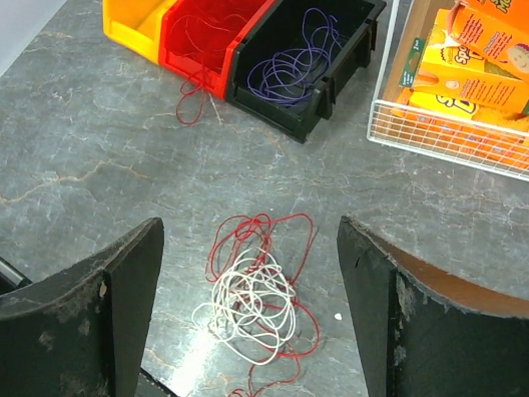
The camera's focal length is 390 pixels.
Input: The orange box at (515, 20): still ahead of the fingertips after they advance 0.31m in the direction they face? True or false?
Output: false
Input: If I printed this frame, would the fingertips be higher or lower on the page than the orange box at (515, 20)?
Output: lower
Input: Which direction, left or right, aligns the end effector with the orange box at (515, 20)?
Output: right
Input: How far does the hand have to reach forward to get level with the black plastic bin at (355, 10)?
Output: 37.3cm
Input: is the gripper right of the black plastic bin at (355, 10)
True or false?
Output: false
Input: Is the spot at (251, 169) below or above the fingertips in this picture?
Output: above
